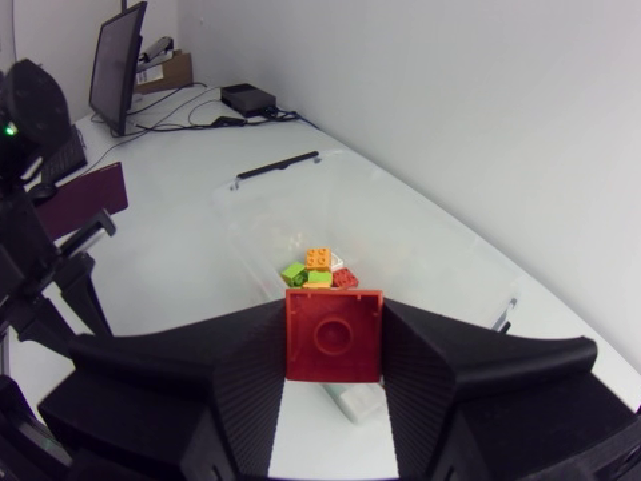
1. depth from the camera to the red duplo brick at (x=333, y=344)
approx. 0.101 m
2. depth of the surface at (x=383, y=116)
approx. 0.651 m
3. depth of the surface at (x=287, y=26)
approx. 0.783 m
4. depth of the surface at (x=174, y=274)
approx. 0.436 m
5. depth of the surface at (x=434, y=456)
approx. 0.048 m
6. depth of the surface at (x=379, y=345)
approx. 0.098 m
